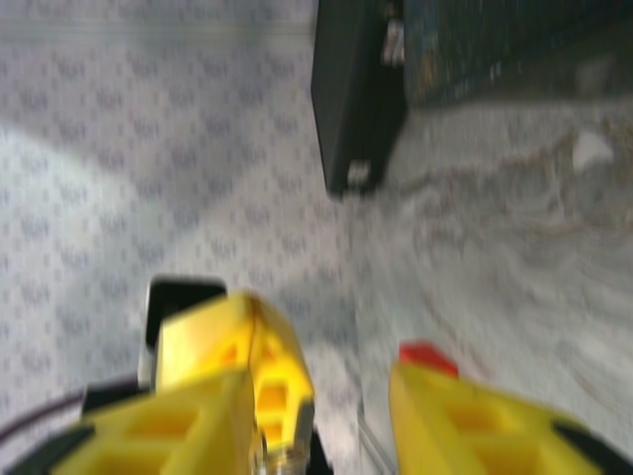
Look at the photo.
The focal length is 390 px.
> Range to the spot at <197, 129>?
The spot at <197, 129> has a depth from the camera of 72.7 cm.
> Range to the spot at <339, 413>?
The spot at <339, 413> sits 71.0 cm from the camera.
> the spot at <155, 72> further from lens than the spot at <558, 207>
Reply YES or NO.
YES
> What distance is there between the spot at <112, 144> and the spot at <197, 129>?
The real-world distance between the spot at <112, 144> and the spot at <197, 129> is approximately 15.5 cm.
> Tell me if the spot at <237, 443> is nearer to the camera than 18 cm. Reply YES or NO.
YES
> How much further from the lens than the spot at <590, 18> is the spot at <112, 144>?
Relative to the camera, the spot at <112, 144> is deeper than the spot at <590, 18> by 62.6 cm.
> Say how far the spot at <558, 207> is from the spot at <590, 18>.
From the spot at <558, 207> to the spot at <590, 18> it is 14.0 cm.
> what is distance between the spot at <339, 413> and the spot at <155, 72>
The Euclidean distance from the spot at <339, 413> to the spot at <155, 72> measures 72.5 cm.
